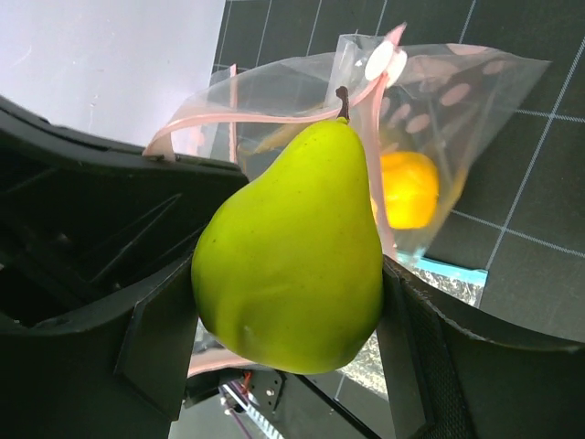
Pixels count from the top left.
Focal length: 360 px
Q: In three-dimensional space, how far apart are the spot at [530, 62] and the spot at [429, 269] (cm)? Number only.
A: 21.7
Q: Tell me if the spot at [229, 29] is farther away than the spot at [158, 354].
A: yes
Q: When you look at this picture and think about how far things are from the camera, which would you say is nearer, the spot at [539, 118] or the spot at [287, 326]?
A: spot at [287, 326]
